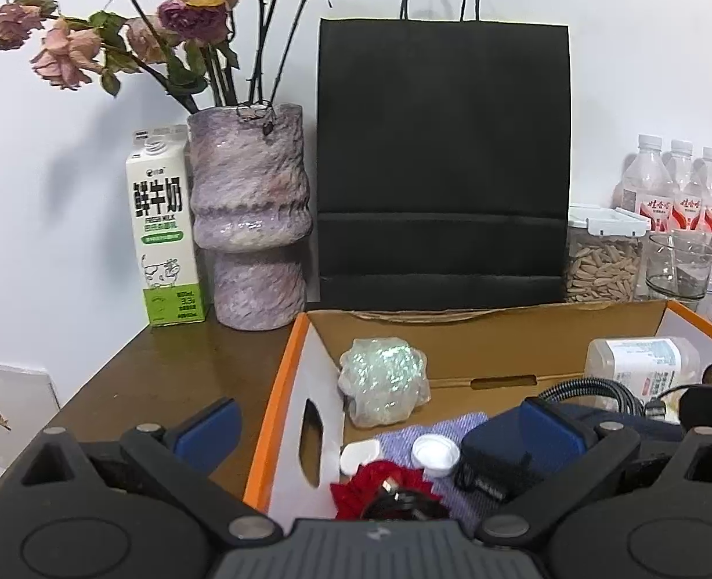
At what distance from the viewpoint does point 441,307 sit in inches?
17.58

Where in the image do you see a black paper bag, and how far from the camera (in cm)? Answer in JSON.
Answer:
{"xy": [441, 161], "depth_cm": 40.7}

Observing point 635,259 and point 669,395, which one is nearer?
point 669,395

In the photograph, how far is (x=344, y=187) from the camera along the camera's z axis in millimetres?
421

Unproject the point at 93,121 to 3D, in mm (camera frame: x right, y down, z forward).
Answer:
(-392, -247, 522)

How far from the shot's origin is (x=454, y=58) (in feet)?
1.23

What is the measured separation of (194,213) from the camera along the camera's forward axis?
44.5cm

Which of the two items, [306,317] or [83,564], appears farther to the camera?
[306,317]

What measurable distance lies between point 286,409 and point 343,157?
0.890 feet

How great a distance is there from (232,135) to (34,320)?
0.57 m

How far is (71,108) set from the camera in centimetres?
51.6

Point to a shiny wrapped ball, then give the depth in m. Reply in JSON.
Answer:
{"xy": [383, 381], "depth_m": 0.285}

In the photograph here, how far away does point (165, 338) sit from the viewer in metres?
0.47

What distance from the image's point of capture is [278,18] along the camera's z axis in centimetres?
45.8

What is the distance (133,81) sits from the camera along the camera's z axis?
0.50m

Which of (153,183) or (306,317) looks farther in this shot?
(153,183)

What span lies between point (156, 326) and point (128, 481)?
1.503ft

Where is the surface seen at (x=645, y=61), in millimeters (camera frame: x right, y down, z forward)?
(391, -315, 434)

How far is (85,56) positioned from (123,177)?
267 millimetres
